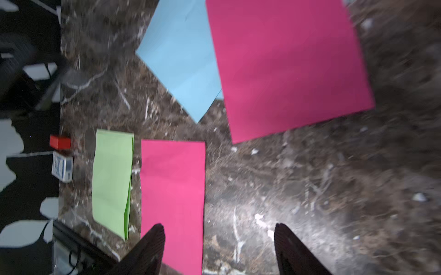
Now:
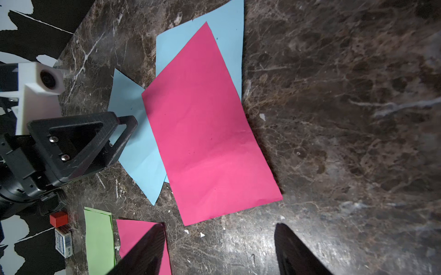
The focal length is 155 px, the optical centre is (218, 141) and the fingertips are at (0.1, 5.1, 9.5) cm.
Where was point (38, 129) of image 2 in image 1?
out of view
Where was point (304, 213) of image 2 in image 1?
[392, 123]
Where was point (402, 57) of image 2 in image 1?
out of view
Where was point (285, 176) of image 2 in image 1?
[379, 87]
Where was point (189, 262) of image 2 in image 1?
[230, 180]
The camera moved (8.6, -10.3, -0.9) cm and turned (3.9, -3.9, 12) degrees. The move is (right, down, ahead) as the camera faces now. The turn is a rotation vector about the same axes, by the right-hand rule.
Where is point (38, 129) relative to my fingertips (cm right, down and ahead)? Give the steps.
Match in image 1: out of view, so can't triangulate
Depth ≈ 15.1 cm
Right of the camera = (x - centre x) * depth / focal length = (38 - 218) * 15.1 / 155 = -17.5 cm
Down from the camera = (y - centre y) * depth / focal length = (129 - 141) * 15.1 / 155 = -1.2 cm
Offset = (right, down, depth) - fingertips = (-17.5, -1.2, 15.1) - (0.1, 5.1, 9.5) = (-17.6, -6.3, 5.6) cm
Is that point where the fingertips would close? no
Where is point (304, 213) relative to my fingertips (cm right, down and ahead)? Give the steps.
Match in image 1: (392, 123)
Lens distortion: small
Corrected for the turn = (392, 123) rotated by (-3.9, 3.9, -12) degrees = (408, 93)
Disparity in y = 93 - 213 = -120 px
Pixels from centre = 93 - 141 = -48 px
Depth = (focal length * move down - pixels from centre * move ahead) / disparity = (155 * (-10.3) - (-48) * (-0.9)) / (-120) = (-1596.5 - 43.2) / (-120) = -1639.7 / (-120) = 13.7 cm
Right of the camera ≈ 7.7 cm
Down from the camera ≈ 5.9 cm
Offset = (right, down, depth) - fingertips = (7.7, 5.9, 13.7) - (0.1, 5.1, 9.5) = (7.6, 0.8, 4.2) cm
Is that point where the fingertips would close? no
